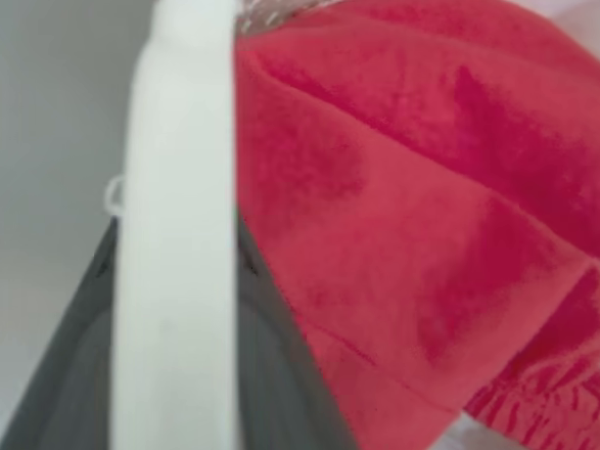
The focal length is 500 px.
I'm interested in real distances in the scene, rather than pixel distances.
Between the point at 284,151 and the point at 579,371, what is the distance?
96 mm

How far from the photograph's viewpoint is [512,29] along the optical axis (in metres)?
0.146

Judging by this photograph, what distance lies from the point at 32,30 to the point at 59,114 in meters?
0.031

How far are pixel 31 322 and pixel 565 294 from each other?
0.538 ft

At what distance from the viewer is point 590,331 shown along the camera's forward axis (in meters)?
0.143

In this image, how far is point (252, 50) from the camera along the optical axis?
12.4 cm

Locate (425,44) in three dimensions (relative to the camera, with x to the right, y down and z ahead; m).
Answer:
(0.030, -0.044, 0.129)

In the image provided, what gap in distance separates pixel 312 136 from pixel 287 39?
27mm

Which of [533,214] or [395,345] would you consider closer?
[395,345]

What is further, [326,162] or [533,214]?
[533,214]

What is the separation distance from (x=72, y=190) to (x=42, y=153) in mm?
17

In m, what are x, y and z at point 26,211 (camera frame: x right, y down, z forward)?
(-0.097, -0.004, 0.162)

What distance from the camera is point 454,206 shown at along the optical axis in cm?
13.3

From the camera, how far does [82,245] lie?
0.568 ft

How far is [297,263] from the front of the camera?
11.9 centimetres

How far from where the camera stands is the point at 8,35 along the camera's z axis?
147mm

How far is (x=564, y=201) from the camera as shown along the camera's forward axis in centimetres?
15.4

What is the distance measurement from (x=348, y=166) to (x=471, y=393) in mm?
58

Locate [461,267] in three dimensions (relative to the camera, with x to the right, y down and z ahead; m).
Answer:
(0.036, 0.009, 0.131)

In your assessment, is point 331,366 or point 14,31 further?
point 14,31

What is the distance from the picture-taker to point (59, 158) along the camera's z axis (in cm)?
16.3
